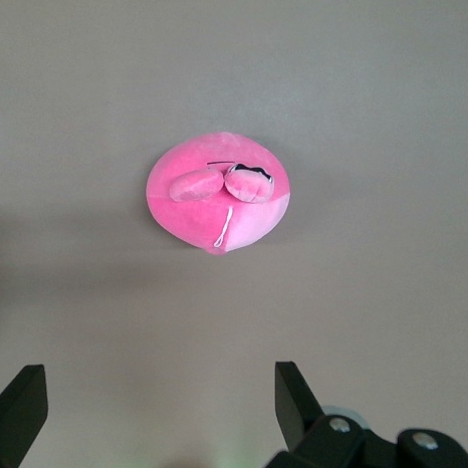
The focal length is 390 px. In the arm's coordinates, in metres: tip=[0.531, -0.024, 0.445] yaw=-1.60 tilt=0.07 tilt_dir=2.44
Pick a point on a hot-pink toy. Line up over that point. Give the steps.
Hot-pink toy: pixel (219, 187)
Spot straight below the gripper: (187, 231)
Error right in the picture ≈ 0.036 m
Error up in the picture ≈ 0.058 m
Picture right, in the arm's axes = (cos(yaw), sin(yaw)) = (cos(-1.60), sin(-1.60)) = (-0.029, -1.000)
Picture up, in the arm's axes = (-sin(yaw), cos(yaw)) = (1.000, -0.029)
Move = error right * picture right + error up * picture up = 0.036 * (-0.029, -1.000) + 0.058 * (1.000, -0.029) = (0.057, -0.038) m
Goal = tip + move = (0.531, -0.024) + (0.057, -0.038) = (0.588, -0.062) m
Length of the move = sqrt(0.057^2 + (-0.038)^2) = 0.069 m
Already lined up (within 0.02 m)? 0.069 >= 0.02, so no
